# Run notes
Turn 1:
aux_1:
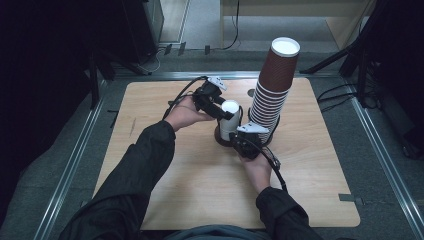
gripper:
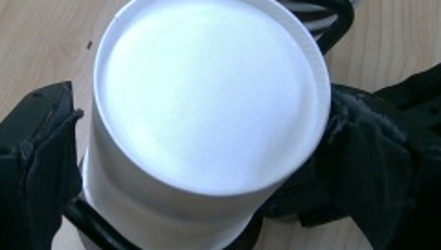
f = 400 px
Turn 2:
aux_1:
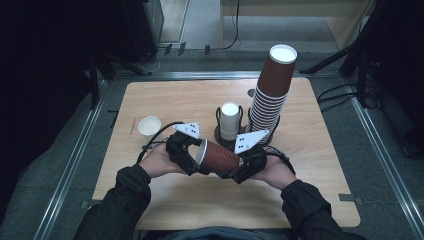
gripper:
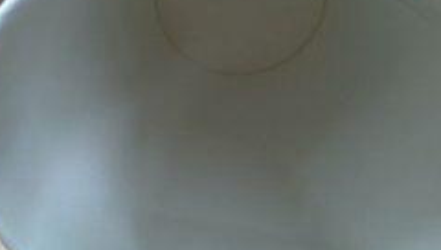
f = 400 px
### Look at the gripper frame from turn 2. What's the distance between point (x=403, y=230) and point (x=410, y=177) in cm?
0.9 centimeters

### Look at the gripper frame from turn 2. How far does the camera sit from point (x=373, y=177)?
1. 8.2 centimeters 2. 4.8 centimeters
1. 8.2 centimeters

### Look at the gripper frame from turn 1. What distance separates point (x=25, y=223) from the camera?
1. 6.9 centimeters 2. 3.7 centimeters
1. 6.9 centimeters

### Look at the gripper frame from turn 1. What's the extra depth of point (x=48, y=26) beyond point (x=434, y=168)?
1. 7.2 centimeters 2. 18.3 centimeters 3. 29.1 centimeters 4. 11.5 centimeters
2. 18.3 centimeters

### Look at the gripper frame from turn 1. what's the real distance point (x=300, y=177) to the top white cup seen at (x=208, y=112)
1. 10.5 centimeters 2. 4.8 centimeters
1. 10.5 centimeters

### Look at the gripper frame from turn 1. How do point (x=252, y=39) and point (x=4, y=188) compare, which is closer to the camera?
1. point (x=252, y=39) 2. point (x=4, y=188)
2. point (x=4, y=188)

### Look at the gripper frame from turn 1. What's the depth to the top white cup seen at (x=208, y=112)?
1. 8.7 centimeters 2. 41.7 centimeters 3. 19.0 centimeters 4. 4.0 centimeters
1. 8.7 centimeters

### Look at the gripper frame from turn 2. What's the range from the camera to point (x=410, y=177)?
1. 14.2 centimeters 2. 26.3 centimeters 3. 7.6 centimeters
3. 7.6 centimeters

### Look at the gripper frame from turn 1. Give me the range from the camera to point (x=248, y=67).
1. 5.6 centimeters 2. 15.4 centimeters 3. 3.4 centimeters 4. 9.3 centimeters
4. 9.3 centimeters

